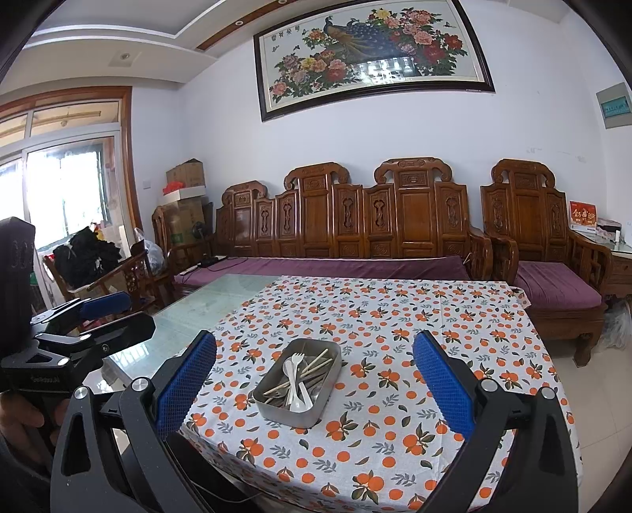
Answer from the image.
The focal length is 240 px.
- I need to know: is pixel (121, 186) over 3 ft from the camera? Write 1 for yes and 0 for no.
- 1
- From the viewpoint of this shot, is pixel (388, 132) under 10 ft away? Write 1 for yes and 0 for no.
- 1
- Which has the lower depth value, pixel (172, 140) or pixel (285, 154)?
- Pixel (285, 154)
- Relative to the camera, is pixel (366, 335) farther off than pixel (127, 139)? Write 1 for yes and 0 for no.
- 0
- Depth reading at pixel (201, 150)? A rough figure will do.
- Approximately 7 ft
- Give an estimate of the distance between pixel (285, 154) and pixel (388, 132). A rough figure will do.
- Approximately 3 ft
